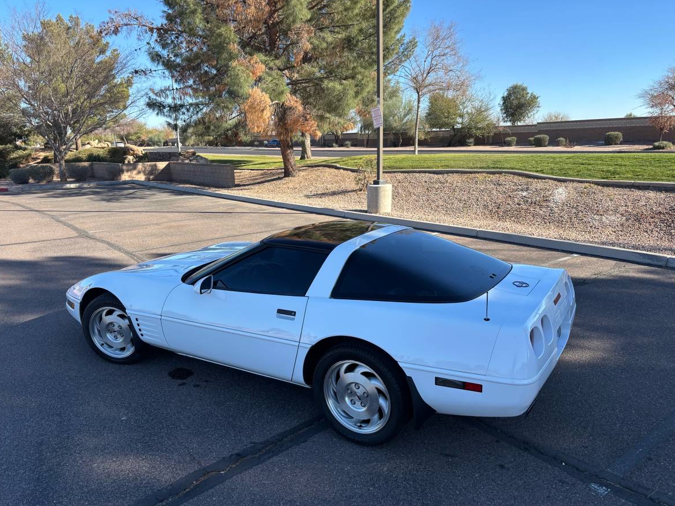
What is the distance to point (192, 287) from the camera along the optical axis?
3.88 m

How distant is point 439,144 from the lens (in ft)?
179

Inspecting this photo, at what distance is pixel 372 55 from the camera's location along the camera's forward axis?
1897 cm

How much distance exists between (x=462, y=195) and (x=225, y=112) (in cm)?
957

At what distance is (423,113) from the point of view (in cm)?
5417

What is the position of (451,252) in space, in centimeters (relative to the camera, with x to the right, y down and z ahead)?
(89, -1, 383)

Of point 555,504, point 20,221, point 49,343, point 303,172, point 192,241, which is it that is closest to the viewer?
point 555,504

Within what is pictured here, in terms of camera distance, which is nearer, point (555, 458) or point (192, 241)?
point (555, 458)

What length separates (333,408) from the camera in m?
3.23

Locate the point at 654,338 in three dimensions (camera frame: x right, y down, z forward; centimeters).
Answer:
(301, 81, 466)

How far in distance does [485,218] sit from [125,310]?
8962 mm

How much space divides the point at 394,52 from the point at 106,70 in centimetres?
1307

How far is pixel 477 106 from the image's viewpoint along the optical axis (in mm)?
50606

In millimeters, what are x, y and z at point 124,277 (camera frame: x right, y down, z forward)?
(-1857, 217, 4287)

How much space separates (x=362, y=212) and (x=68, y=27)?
63.2ft

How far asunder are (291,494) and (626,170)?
13216 mm

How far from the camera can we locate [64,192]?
812 inches

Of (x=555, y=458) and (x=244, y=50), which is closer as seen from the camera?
(x=555, y=458)

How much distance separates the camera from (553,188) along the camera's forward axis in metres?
12.3

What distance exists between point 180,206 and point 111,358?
1138 cm

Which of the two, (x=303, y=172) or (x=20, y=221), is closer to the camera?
(x=20, y=221)

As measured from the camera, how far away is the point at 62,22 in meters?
26.2

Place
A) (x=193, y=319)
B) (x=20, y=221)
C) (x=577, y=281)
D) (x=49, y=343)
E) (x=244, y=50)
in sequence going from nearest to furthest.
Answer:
(x=193, y=319), (x=49, y=343), (x=577, y=281), (x=20, y=221), (x=244, y=50)
